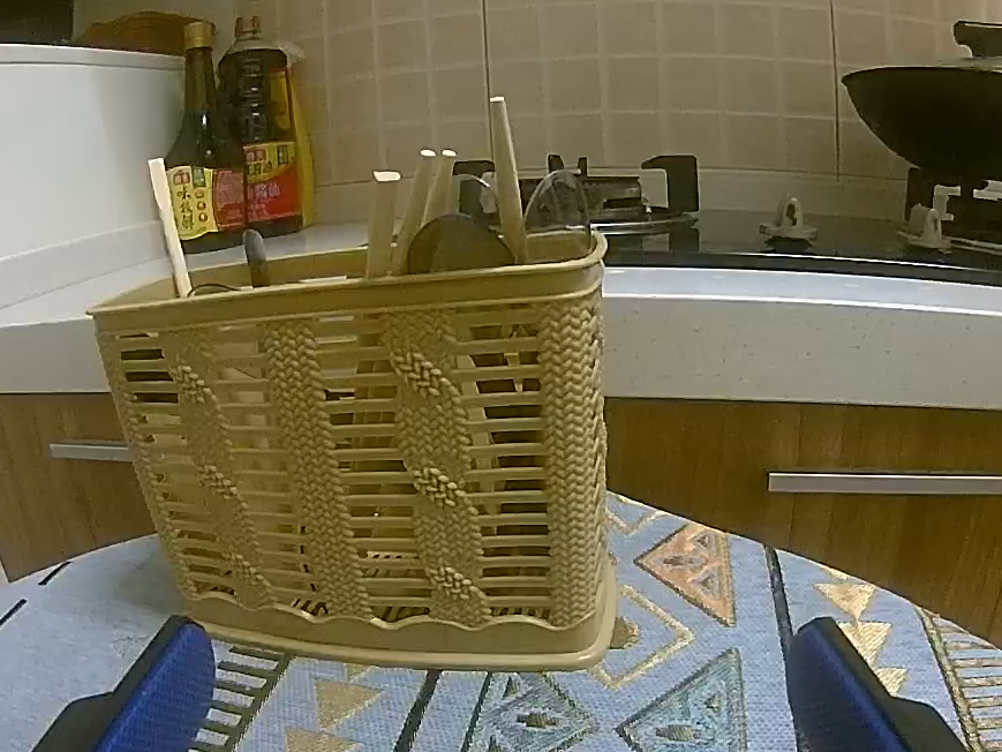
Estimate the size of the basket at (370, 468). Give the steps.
True size ≈ 16.2 cm
Opposite edges: (346, 251), (360, 662)
Size in the image = √((360 - 346)² + (662 - 251)²) = 411 px
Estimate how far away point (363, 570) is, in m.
0.247
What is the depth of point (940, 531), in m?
0.346
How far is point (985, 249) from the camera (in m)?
0.468
